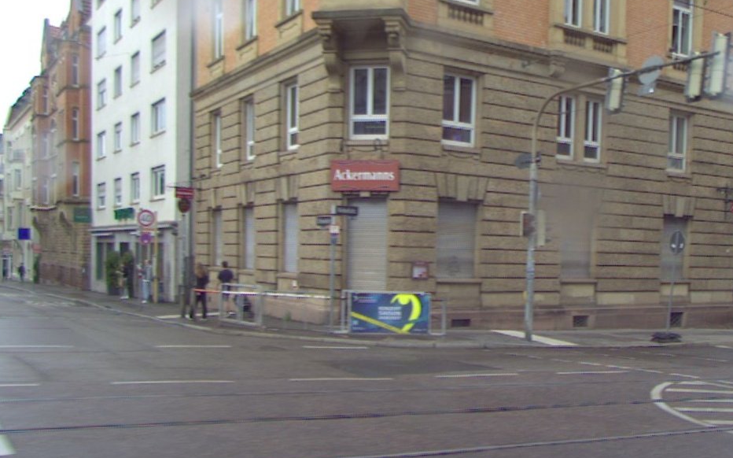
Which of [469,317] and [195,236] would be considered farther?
[195,236]

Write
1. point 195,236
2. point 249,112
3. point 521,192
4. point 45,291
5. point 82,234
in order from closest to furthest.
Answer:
1. point 521,192
2. point 249,112
3. point 195,236
4. point 45,291
5. point 82,234

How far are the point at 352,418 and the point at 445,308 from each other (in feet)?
43.4

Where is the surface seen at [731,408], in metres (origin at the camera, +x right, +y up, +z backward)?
(4.27, -2.00, -8.67)

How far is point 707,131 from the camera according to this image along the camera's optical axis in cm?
2616

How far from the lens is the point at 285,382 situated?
9551 millimetres

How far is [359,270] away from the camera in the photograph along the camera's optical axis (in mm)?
20514

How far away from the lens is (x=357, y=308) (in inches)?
697

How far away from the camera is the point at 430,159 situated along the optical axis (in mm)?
20385

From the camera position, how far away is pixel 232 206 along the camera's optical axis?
86.0 feet

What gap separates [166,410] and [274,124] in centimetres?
1643

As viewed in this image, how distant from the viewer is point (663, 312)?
82.8 feet

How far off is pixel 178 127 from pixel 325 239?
14.7m

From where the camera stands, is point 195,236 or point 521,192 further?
point 195,236

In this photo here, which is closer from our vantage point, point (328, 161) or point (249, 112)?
point (328, 161)

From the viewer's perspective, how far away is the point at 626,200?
24.1 m

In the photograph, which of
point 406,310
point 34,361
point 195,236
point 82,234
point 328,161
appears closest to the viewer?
point 34,361

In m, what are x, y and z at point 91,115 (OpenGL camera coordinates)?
(-15.79, 6.21, -46.59)

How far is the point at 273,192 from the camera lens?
23.4m

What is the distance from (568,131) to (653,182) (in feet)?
12.5

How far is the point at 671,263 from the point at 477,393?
18.7 metres

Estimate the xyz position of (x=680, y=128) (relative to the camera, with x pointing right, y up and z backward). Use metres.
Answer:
(10.62, 3.26, -25.81)

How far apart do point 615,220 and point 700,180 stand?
438 cm
